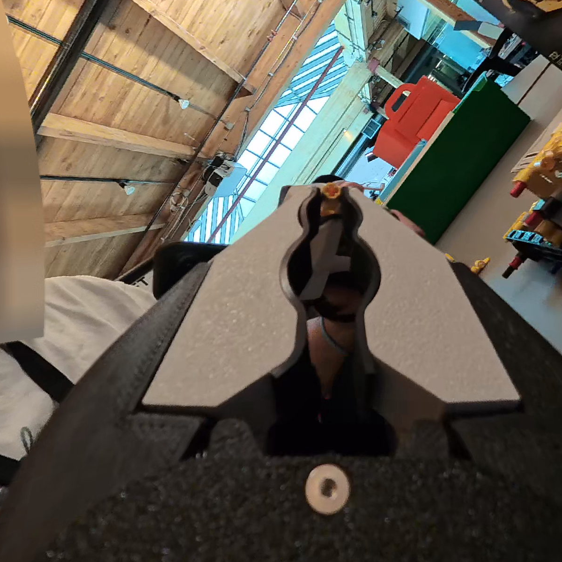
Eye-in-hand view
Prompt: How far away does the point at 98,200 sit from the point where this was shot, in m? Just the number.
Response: 4.806

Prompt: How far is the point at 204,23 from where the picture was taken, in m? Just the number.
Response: 3.873

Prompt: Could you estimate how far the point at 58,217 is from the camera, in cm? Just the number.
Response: 445.9

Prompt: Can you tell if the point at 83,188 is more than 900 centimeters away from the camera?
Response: No.

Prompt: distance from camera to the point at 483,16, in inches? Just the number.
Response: 156.1

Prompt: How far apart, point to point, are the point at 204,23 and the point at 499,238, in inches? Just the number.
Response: 181.0

